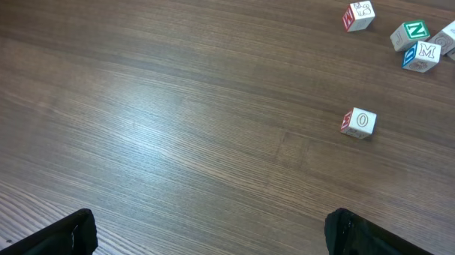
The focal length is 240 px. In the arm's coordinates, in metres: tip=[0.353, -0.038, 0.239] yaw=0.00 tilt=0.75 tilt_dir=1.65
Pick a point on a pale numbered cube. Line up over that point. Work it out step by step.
Pale numbered cube: pixel (422, 55)
Where the gripper would land: (228, 213)
Error right in the image ~ 0.287 m
Error up in the image ~ 0.222 m
Image right, in the arm's axes = (cos(yaw), sin(yaw)) = (cos(0.00), sin(0.00)) = (1.000, 0.000)
Image up, in the arm's axes = (-sin(yaw), cos(yaw)) = (0.000, 1.000)
Move = error right * image right + error up * image up = 0.287 * (1.000, 0.000) + 0.222 * (0.000, 1.000) = (0.287, 0.222) m
Goal = tip + move = (0.353, -0.038) + (0.287, 0.222) = (0.640, 0.184) m
Length of the move = sqrt(0.287**2 + 0.222**2) = 0.363 m
Lined up to begin with (within 0.02 m)? 0.363 >= 0.02, so no
